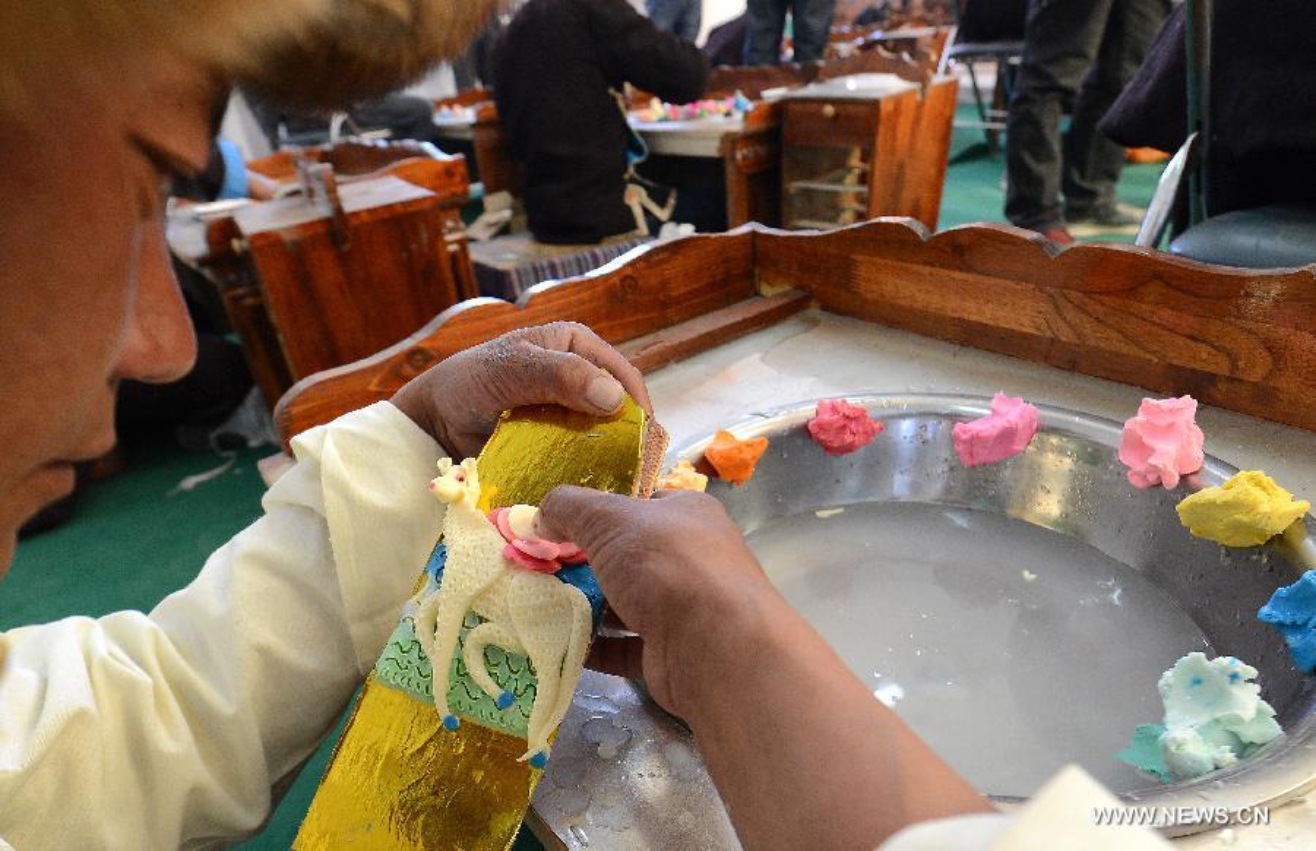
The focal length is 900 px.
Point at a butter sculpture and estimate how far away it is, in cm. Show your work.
Location: (502, 604)
Opposite edges: (446, 458), (546, 762)
Apparent size = sqrt((546 - 446)^2 + (762 - 458)^2) = 320 px
Real size: about 17.5 cm
Depth = focal length * real size / apparent size = 900 * 17.5 / 320 = 49.2 cm
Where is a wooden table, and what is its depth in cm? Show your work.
Location: (334, 263)
Opposite edges: (222, 301), (459, 222)
Apparent size = sqrt((459 - 222)^2 + (301 - 222)^2) = 250 px
Real size: about 41.1 cm
Depth = focal length * real size / apparent size = 900 * 41.1 / 250 = 148.0 cm
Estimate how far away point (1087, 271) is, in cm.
79.5
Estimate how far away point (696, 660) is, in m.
0.424
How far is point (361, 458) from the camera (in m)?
0.609
